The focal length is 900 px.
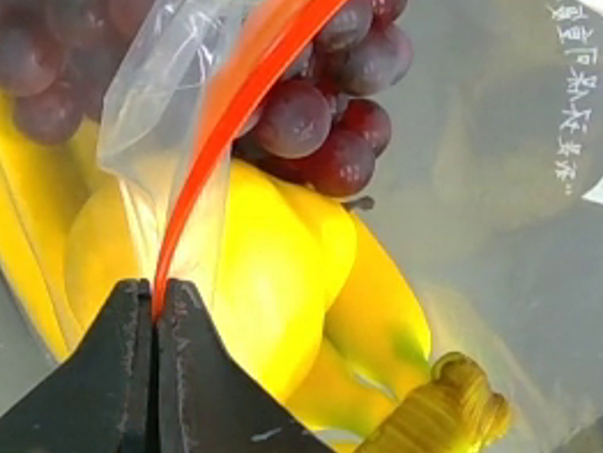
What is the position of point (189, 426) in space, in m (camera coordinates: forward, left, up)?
(0.087, 0.011, -0.019)

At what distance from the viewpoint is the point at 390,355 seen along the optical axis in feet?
0.894

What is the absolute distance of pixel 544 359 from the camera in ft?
1.570

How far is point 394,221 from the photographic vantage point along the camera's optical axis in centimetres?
40.2

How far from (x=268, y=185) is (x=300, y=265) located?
2.4 centimetres

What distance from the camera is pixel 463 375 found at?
248mm

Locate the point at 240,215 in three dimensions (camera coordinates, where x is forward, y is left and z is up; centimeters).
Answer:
(23.9, 1.7, 0.3)

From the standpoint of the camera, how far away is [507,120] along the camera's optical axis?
16.51 inches

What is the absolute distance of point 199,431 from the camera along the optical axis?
0.085 m

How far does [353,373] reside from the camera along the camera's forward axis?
27.3 cm

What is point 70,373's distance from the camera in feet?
0.329

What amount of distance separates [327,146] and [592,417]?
0.988 ft

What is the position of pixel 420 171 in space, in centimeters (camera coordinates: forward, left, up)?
(40.6, -5.0, 2.4)

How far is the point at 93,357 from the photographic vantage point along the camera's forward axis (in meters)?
0.106
